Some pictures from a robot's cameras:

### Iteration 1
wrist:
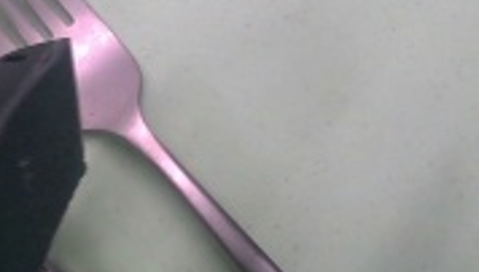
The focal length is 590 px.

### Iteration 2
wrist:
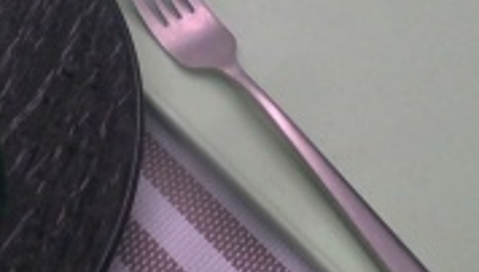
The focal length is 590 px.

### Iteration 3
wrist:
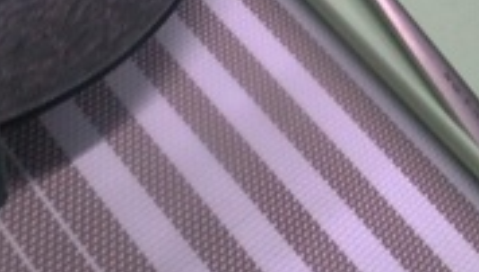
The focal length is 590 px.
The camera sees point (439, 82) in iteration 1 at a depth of 5.9 inches.
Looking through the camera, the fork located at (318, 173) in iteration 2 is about 7.3 inches away.
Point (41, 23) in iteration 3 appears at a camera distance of 6.6 inches.
